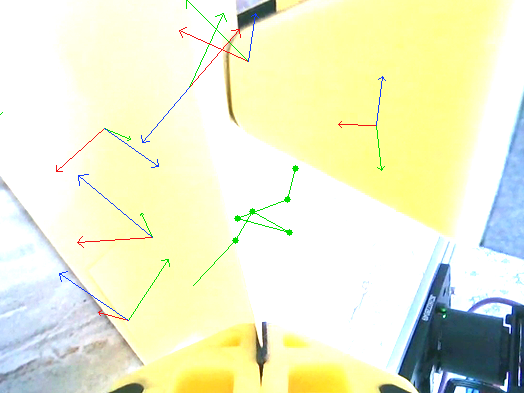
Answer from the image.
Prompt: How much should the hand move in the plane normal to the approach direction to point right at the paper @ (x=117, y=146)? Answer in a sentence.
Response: You'd go 2.7 centimetres to the left and 5.1 centimetres up.

